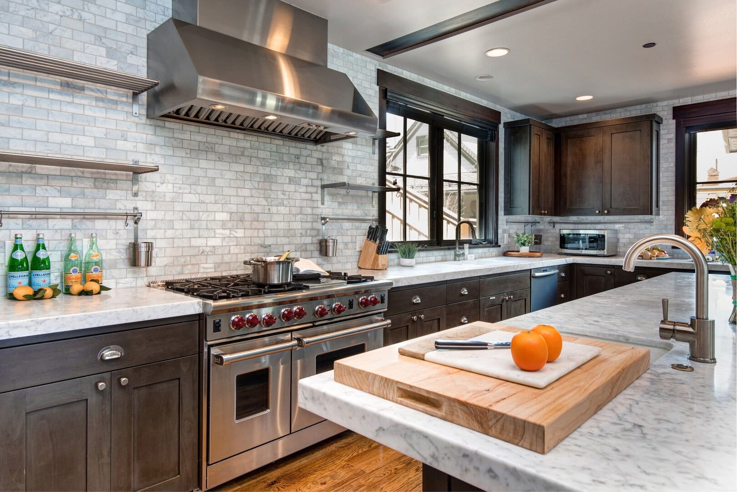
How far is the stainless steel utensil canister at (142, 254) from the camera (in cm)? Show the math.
Edges: (141, 241), (141, 267)
Actual span ≈ 13.5 cm
Apparent span = 267 - 241 = 26 px
Focal length ≈ 470 px
Distance from the camera = focal length · actual span / apparent span = 470 · 13.5 / 26 = 244.0 cm
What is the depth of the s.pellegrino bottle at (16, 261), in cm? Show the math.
Edges: (18, 233), (9, 298)
Actual span ≈ 29.3 cm
Apparent span = √((18 - 9)² + (298 - 233)²) = 66 px
Distance from the camera = focal length · actual span / apparent span = 470 · 29.3 / 66 = 208.7 cm
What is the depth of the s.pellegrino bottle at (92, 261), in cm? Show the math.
Edges: (93, 233), (93, 281)
Actual span ≈ 23.8 cm
Apparent span = 281 - 233 = 48 px
Distance from the camera = focal length · actual span / apparent span = 470 · 23.8 / 48 = 233.0 cm
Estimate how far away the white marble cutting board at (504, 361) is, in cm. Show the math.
Edges: (424, 358), (600, 349)
Actual span ≈ 37.8 cm
Apparent span = √((600 - 424)² + (358 - 349)²) = 176 px
Distance from the camera = focal length · actual span / apparent span = 470 · 37.8 / 176 = 100.9 cm
